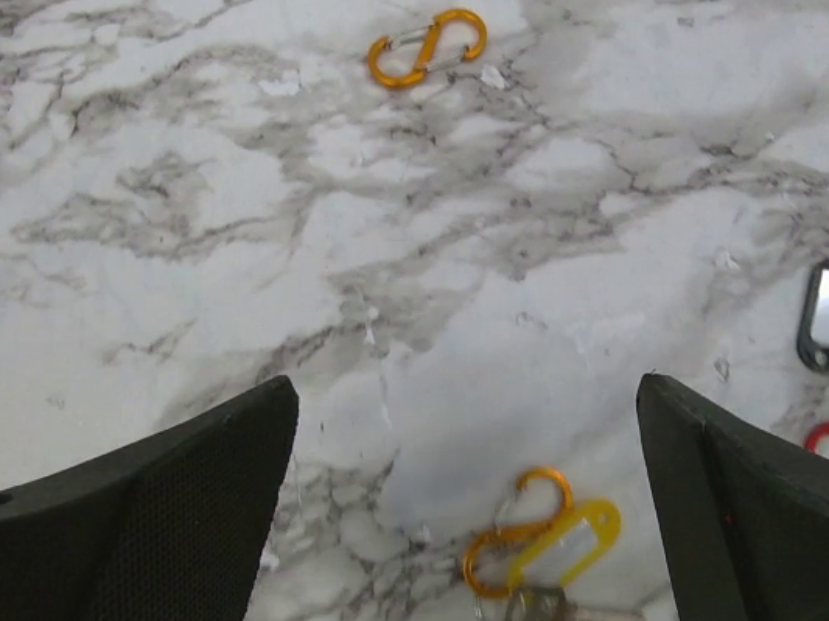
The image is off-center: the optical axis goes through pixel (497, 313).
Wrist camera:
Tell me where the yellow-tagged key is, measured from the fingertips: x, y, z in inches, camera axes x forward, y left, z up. (3.0, -1.5, -2.5)
